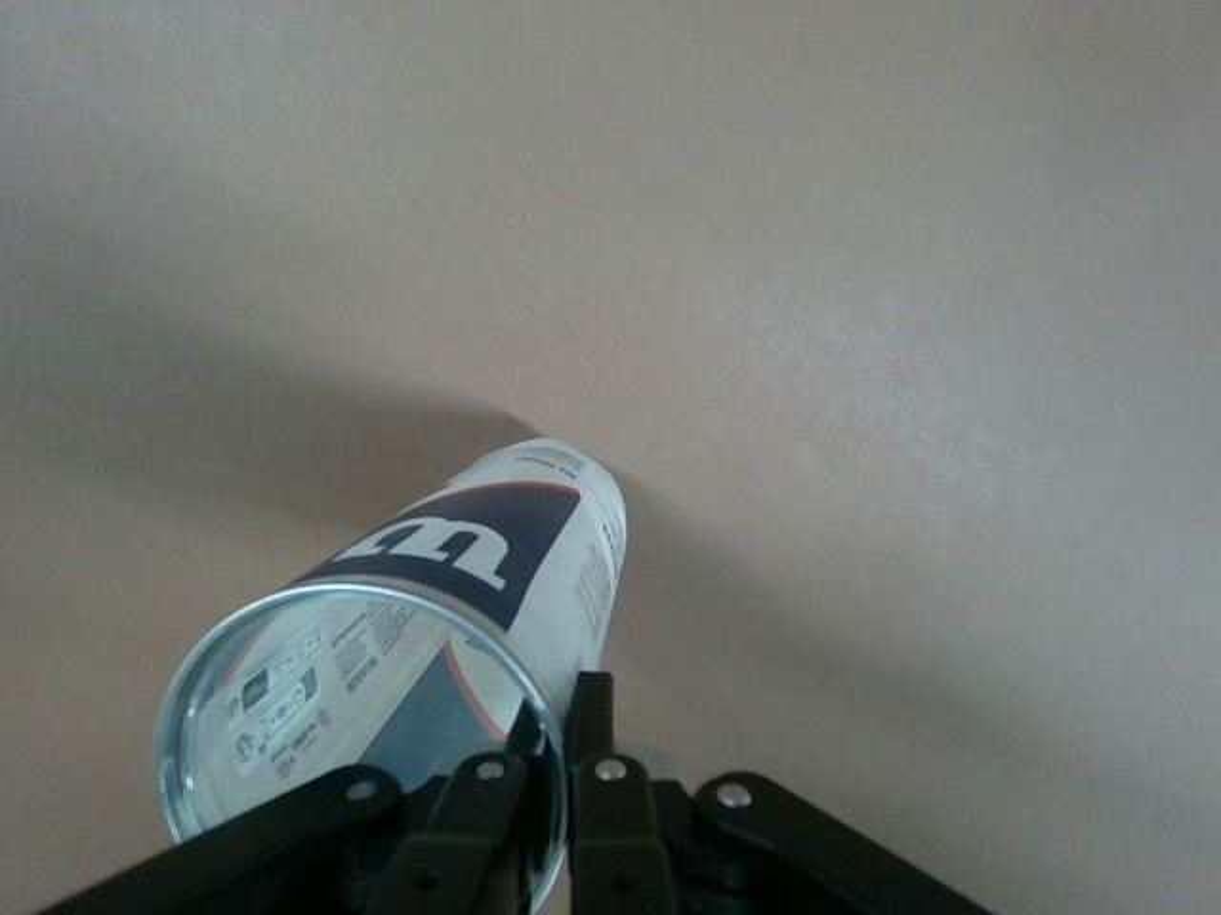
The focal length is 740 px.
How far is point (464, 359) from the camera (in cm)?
34.9
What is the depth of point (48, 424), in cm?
33.4
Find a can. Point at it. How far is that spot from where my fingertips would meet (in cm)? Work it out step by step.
Where the fingertips would meet: pixel (570, 745), depth ~ 16.4 cm
Can: pixel (434, 647), depth ~ 22.4 cm
Forward = object depth - fingertip depth = 22.4 - 16.4 = 6.0 cm
Right of the fingertips ~ -4.5 cm
Down from the fingertips ~ -0.7 cm
Straight-line distance = sqrt(forward**2 + right**2 + down**2) = sqrt(6.0**2 + (-4.5)**2 + (-0.7)**2) = 7.5 cm
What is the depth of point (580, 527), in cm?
21.9
